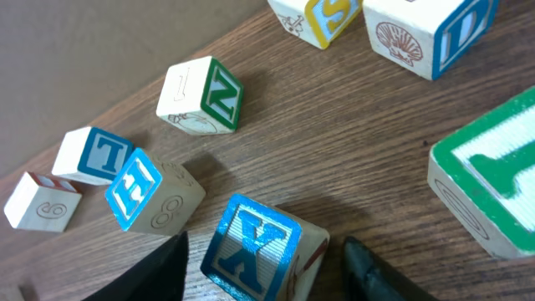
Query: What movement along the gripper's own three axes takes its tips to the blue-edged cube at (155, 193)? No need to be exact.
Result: Left: 5 cm, up: 0 cm, forward: 3 cm.
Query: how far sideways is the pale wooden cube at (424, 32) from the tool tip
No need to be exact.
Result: Right: 5 cm.
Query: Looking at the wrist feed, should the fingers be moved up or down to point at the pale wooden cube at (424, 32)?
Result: Up.
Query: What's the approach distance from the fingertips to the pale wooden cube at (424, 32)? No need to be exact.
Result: 2 cm.
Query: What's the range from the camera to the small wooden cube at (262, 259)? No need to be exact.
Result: 8 cm.
